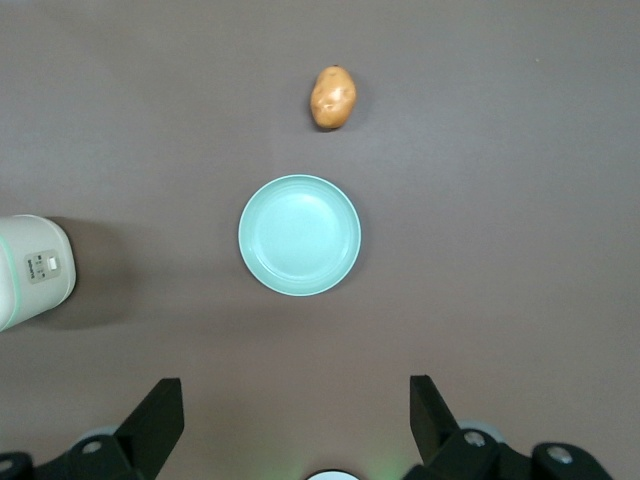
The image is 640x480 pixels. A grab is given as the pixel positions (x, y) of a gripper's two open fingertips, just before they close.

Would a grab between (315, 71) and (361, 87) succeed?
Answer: Yes

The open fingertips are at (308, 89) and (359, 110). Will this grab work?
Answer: Yes

